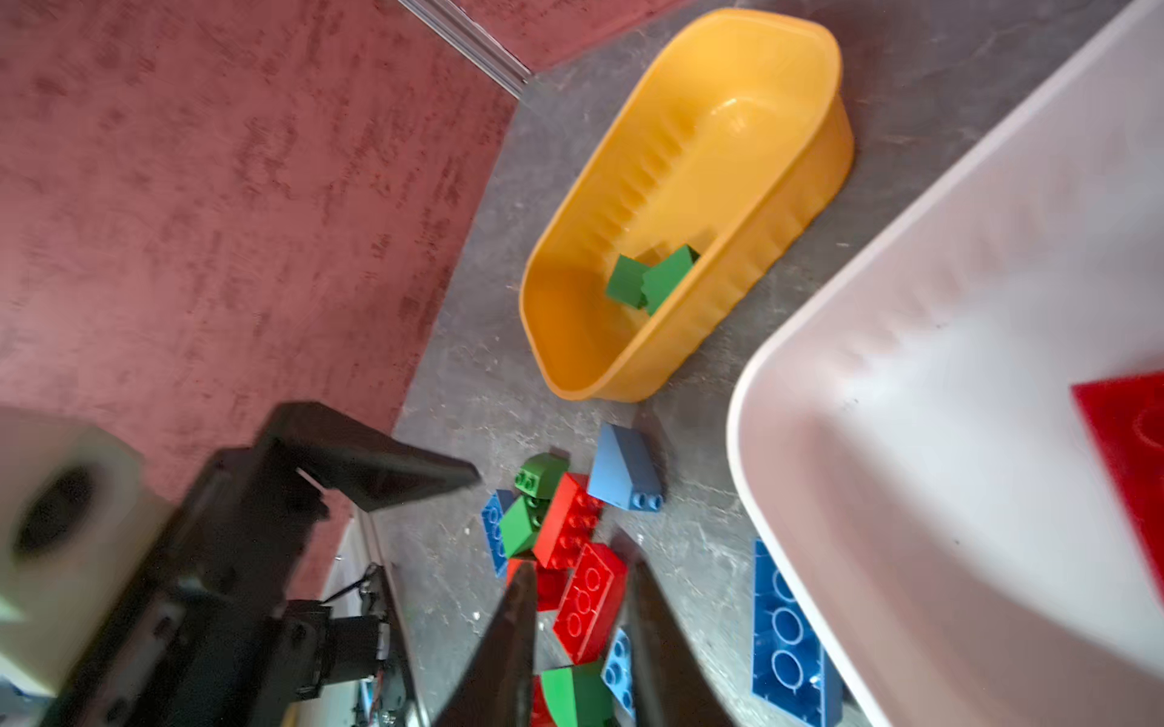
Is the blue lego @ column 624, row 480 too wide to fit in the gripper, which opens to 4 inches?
No

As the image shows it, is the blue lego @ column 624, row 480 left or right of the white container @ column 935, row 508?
Left

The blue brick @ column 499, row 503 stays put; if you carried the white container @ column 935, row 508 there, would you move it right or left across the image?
Left

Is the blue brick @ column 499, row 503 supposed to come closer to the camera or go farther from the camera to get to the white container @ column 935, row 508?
Closer

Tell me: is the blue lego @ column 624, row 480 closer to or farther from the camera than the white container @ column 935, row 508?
Farther

